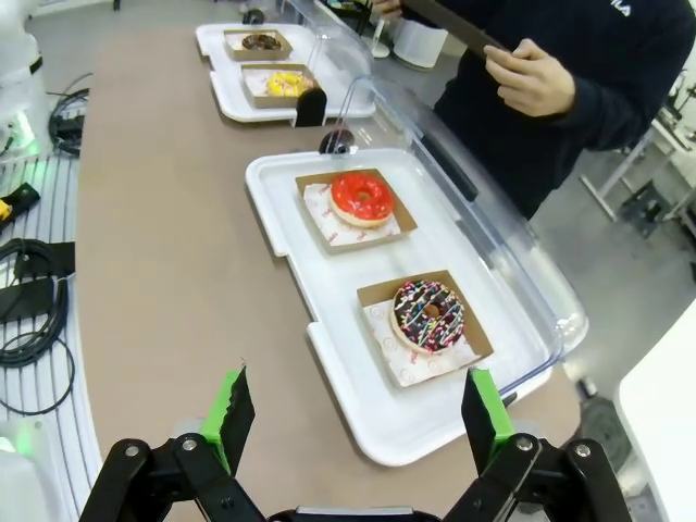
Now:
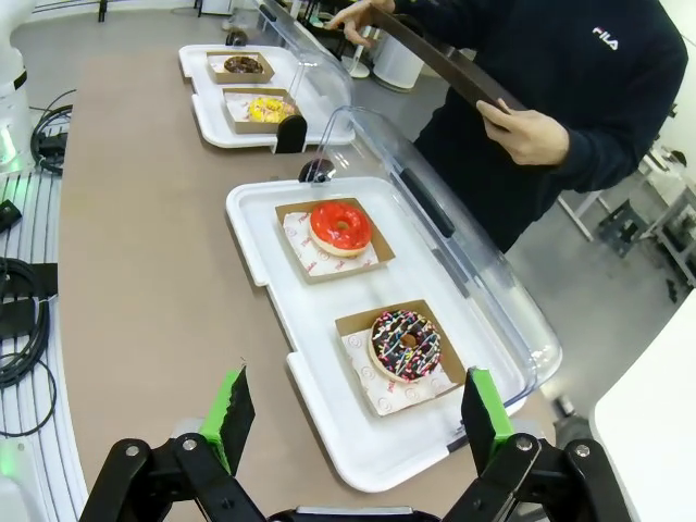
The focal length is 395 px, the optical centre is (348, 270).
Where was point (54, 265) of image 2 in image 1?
[72, 244]
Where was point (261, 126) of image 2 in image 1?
[280, 100]
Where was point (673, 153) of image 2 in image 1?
[695, 133]
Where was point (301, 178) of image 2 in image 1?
[321, 150]
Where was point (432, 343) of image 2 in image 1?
[455, 313]
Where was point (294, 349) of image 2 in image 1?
[314, 319]
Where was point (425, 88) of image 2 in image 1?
[446, 66]
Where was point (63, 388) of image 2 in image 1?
[81, 367]
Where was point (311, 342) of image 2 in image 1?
[332, 312]
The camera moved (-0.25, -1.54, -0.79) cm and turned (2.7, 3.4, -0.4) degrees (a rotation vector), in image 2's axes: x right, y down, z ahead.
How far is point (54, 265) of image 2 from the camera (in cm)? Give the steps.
Same point in image 1: (72, 244)
Lens distortion: too large to triangulate
Estimated depth ≈ 54.5 cm
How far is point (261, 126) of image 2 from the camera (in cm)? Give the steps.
Same point in image 1: (280, 100)
Lens distortion: too large to triangulate
Estimated depth ≈ 68.8 cm
